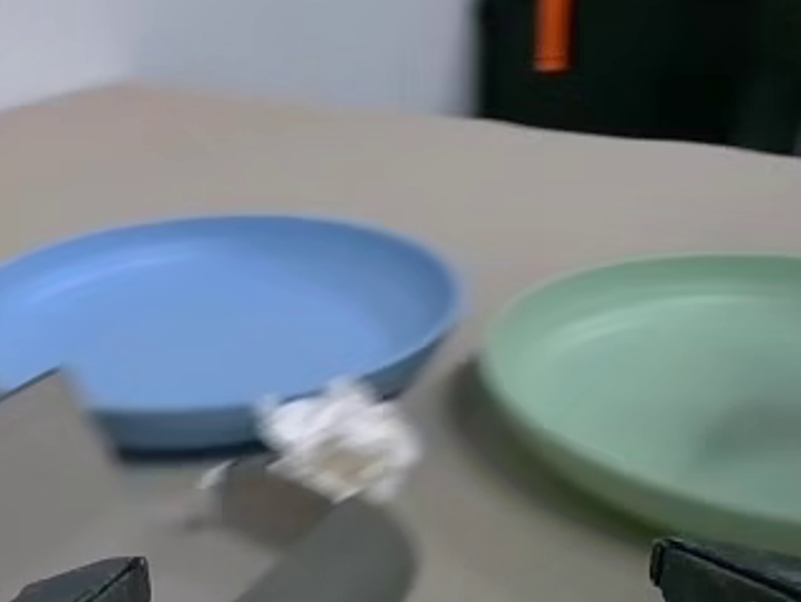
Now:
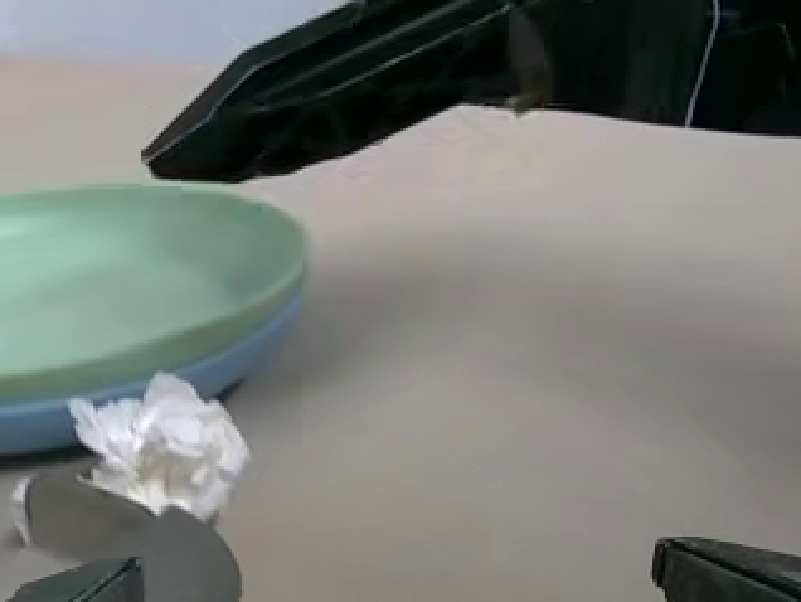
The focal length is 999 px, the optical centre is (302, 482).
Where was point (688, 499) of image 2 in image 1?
out of view
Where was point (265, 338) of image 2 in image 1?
[429, 351]
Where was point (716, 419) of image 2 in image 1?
out of view
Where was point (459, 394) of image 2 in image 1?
[609, 409]
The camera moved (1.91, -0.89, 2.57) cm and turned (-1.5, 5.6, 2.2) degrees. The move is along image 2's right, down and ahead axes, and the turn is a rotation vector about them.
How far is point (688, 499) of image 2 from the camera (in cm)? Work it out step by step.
In image 1: out of view, so can't triangulate
Depth by eye ≈ 26.0 cm
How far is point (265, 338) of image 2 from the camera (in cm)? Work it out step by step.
In image 1: (429, 351)
Lens distortion: small
With the camera's turn undone = (429, 351) rotated by (1.5, -5.6, -2.2) degrees = (325, 322)
Parallax in x = 325 - 265 = 60 px
Pixels from centre = 325 - 302 = 23 px
Depth = (focal length * move right - pixels from centre * move ahead) / parallax = (999 * 1.91 - 23 * 2.57) / 60 = (1908.09 - 59.11) / 60 = 1848.98 / 60 = 30.8 cm
